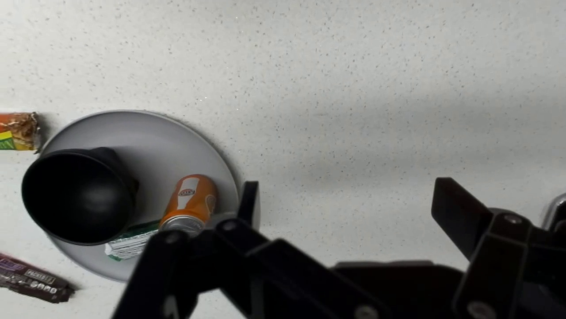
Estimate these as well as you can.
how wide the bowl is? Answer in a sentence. The bowl has a width of 12.3 cm.
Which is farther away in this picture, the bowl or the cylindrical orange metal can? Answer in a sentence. Comparing how far the bowl and the cylindrical orange metal can are from the camera, the farther is the bowl.
